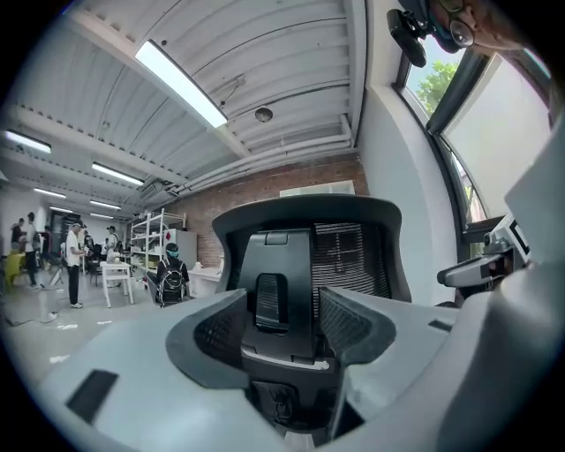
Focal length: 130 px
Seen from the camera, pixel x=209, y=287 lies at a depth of 6.7 ft.
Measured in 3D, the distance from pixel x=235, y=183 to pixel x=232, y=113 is 4.5 ft.
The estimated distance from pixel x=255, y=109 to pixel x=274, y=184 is 4.1 ft.
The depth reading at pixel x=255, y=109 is 4.9 ft.
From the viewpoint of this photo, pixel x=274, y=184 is 7.7 ft away.
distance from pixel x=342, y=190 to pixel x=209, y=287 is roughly 8.7 ft
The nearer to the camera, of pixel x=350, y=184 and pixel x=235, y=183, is pixel x=350, y=184.
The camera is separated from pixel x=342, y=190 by 5.8 ft.
